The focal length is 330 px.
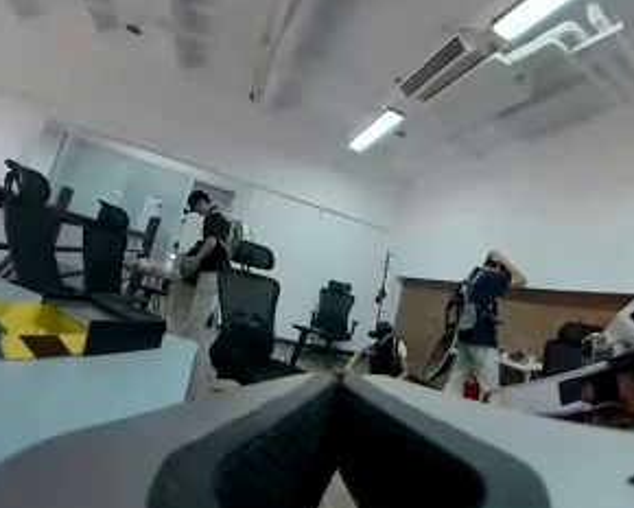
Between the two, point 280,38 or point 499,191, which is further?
point 499,191

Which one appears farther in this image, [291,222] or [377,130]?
[291,222]

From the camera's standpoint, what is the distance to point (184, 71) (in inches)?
172.48

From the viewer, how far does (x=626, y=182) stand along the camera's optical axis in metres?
2.089

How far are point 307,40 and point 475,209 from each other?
9.381ft

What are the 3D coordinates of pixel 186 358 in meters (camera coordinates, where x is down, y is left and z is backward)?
(0.282, 0.347, -0.852)

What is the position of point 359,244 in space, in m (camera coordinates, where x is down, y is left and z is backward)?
(-0.150, -0.664, -5.123)

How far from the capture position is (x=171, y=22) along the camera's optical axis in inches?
132.12

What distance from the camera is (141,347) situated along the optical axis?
2.590ft

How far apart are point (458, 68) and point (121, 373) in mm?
2817

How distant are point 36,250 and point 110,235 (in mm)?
1064

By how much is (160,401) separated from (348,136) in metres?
4.990

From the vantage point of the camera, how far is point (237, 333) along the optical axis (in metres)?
1.995

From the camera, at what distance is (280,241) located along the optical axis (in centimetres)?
480.2

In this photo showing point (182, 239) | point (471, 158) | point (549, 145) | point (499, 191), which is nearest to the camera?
point (549, 145)

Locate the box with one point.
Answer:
(53, 329)

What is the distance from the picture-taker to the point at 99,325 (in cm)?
65.2

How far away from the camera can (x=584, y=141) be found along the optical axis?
2522 millimetres
